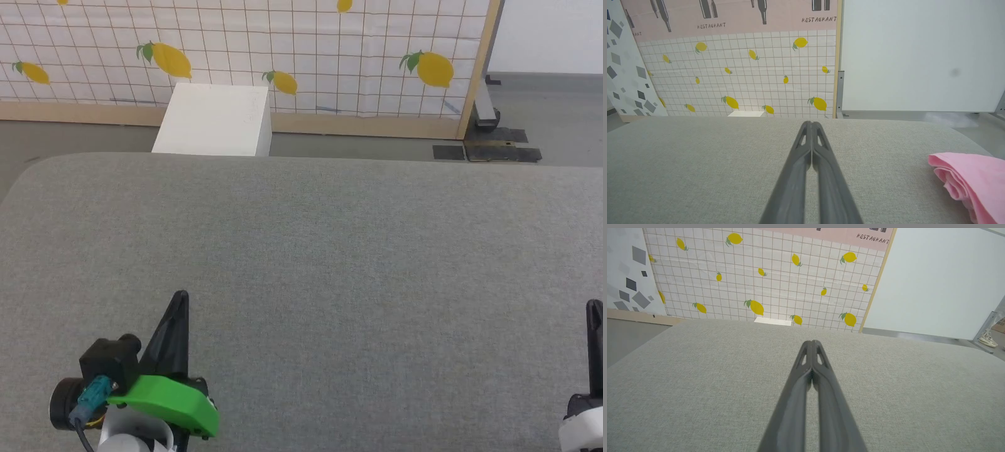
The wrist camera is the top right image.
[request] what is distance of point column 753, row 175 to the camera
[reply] 26.2 centimeters.
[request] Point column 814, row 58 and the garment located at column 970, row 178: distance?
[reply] 76.9 centimeters.
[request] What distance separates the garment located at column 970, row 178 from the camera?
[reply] 18.8 centimeters.
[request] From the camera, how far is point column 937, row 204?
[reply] 20.5 centimeters.
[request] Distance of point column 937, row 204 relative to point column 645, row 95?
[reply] 166.6 centimeters.
